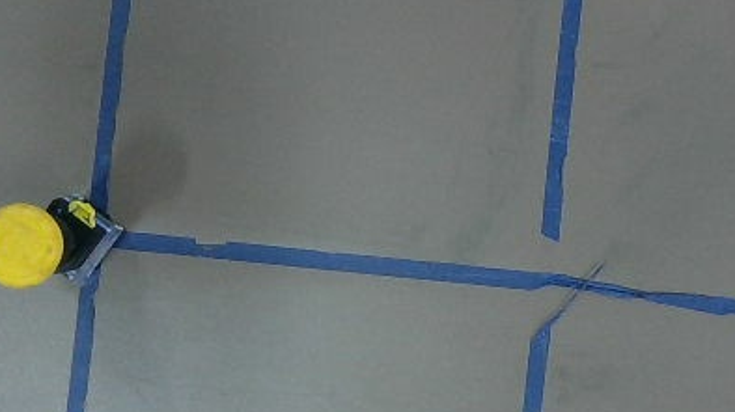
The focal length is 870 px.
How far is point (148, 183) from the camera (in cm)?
46.5
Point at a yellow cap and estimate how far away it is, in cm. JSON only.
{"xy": [21, 243], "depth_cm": 40.2}
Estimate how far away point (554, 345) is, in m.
0.463
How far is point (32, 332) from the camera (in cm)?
46.5
